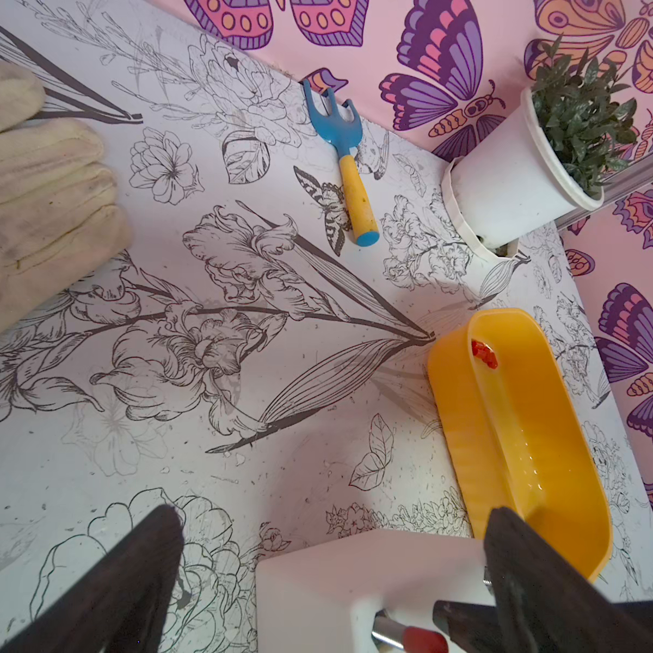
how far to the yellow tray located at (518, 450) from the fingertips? 41.9 centimetres
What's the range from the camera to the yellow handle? 37.9 centimetres
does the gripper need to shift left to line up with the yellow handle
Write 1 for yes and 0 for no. 0
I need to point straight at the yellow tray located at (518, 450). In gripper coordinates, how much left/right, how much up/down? right by 22.0 centimetres / down by 24.0 centimetres
